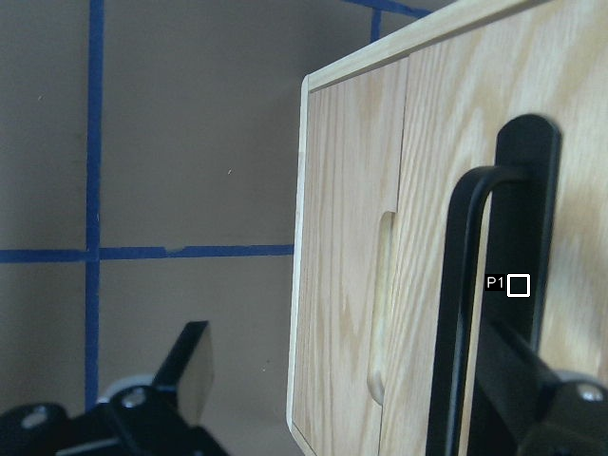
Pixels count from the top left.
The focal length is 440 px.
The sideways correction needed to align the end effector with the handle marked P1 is 0.067 meters to the right.
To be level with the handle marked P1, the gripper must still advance 0.015 meters.
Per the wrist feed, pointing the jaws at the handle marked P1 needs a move up.
